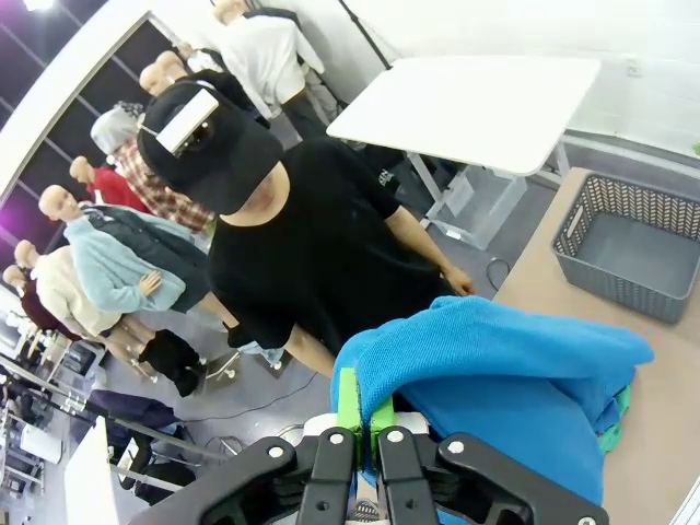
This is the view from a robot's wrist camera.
(1) Pick the farther one: pixel (255, 386) or pixel (45, 497). Return JSON.
Solution: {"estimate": "pixel (45, 497)"}
(2) At what distance from the camera does pixel (270, 190) appear? (Unit: metres) Return JSON.
Solution: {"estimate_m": 0.65}
(3) Taking depth into account, what's the distance between pixel (45, 497) and pixel (493, 193)? (Unit: metres) Return JSON.
Solution: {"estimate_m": 6.87}
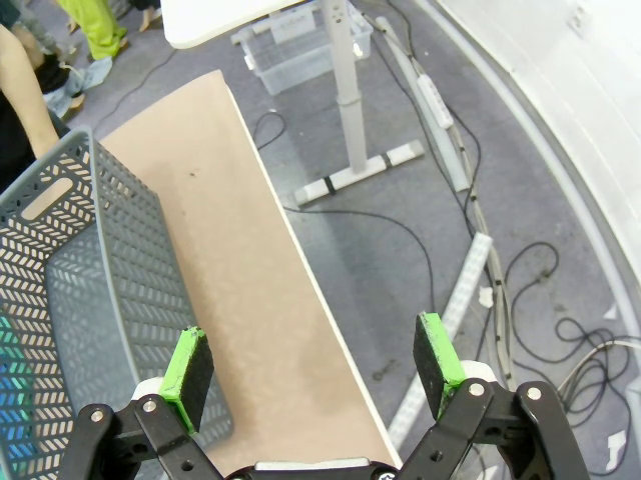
(4) Pick the farther one: the white table leg near (347, 90) or pixel (586, 302). Return JSON.
Solution: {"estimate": "pixel (586, 302)"}
(5) At what distance from the camera does pixel (148, 153) appear? (Unit: metres) Return JSON.
Solution: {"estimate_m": 0.39}
(6) Taking depth into account, what's the distance between pixel (405, 417) and the white table leg near (347, 90)? (Unit: metres) Return JSON.
Solution: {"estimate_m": 0.99}
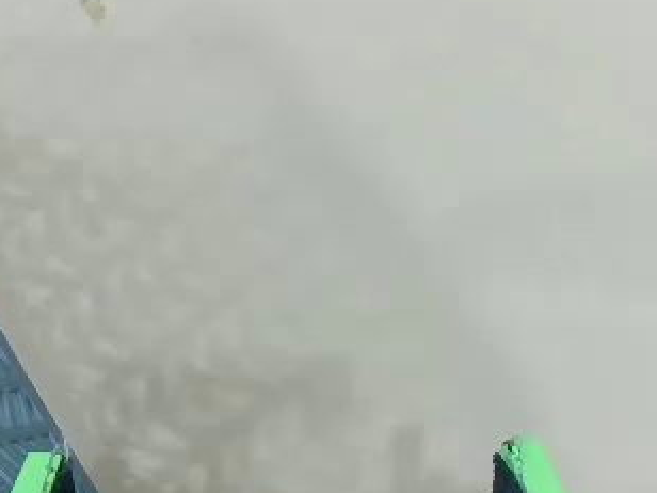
(7) At what distance from the camera does the bare tan table near (466, 39) appear? (Unit: metres) Return JSON.
Solution: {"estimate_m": 0.26}
(8) Taking depth into account, what's the distance between pixel (481, 225) and the bare tan table near (466, 39)? (Unit: metres) Return JSON.
Solution: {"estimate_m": 0.06}
